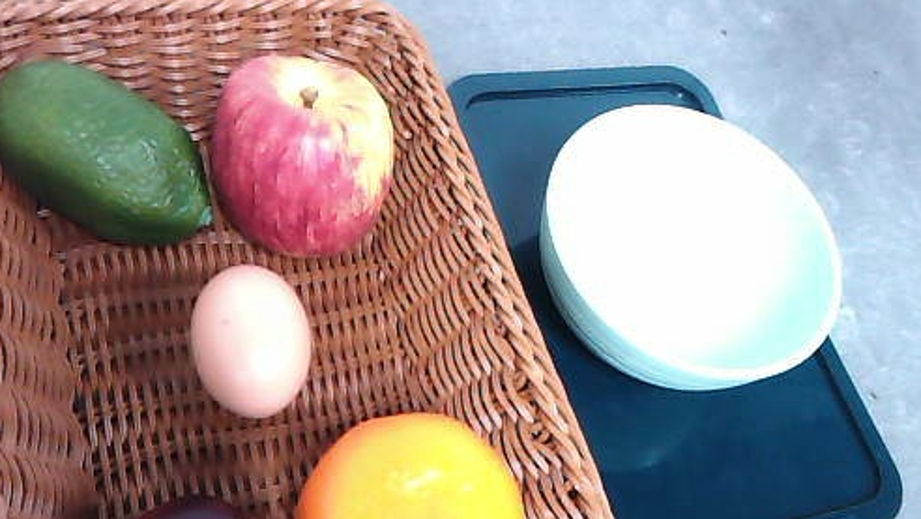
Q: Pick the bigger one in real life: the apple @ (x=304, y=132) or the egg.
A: The apple.
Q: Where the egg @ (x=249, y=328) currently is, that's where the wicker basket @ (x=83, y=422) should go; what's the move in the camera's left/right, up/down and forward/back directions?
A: 64 mm right, 34 mm up, 14 mm back.
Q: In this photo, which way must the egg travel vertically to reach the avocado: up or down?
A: Up.
